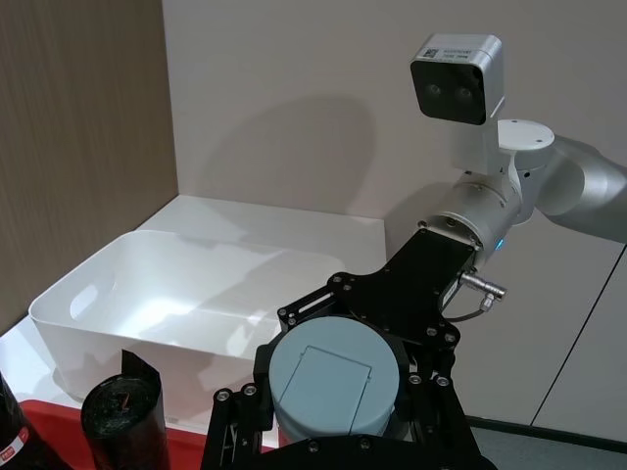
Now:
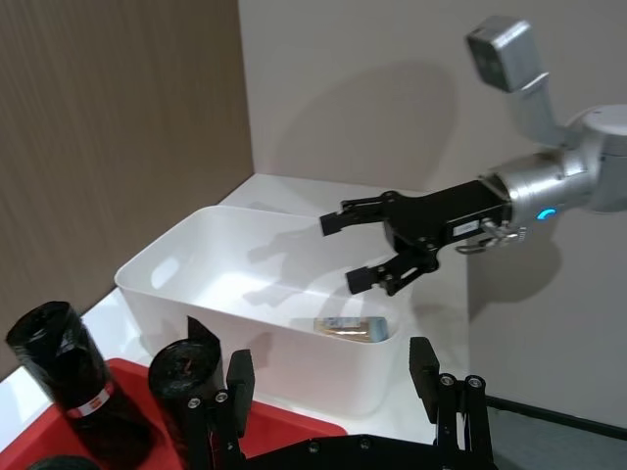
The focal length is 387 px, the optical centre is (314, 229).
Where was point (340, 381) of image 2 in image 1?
hidden
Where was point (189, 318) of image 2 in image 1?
[124, 352]
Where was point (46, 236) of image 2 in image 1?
out of view
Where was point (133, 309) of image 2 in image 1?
[50, 344]
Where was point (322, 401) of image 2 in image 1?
hidden
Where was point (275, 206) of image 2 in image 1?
[202, 228]
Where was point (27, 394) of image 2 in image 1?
out of view
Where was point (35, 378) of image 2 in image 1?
out of view
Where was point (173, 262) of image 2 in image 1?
[93, 291]
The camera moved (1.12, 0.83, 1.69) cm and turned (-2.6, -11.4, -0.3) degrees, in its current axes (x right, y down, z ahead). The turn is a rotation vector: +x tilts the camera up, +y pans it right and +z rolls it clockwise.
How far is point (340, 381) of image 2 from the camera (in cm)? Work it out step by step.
Match in image 1: hidden, so can't triangulate
Depth by eye ≈ 34.7 cm
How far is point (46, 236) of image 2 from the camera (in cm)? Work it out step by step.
Match in image 1: out of view, so can't triangulate
Depth by eye ≈ 45.4 cm
